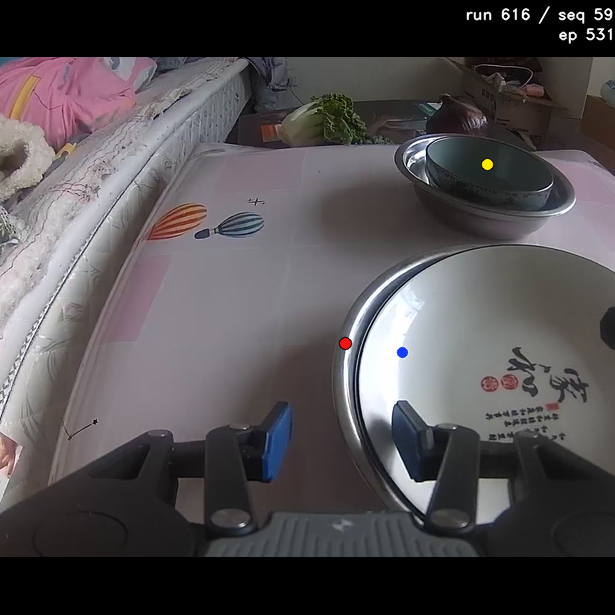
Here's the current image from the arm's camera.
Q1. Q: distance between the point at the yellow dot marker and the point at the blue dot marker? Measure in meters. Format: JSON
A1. {"answer_m": 0.235}

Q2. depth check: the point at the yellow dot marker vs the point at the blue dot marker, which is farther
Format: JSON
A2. {"answer": "point at the yellow dot marker"}

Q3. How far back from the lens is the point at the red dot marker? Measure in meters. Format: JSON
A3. {"answer_m": 0.168}

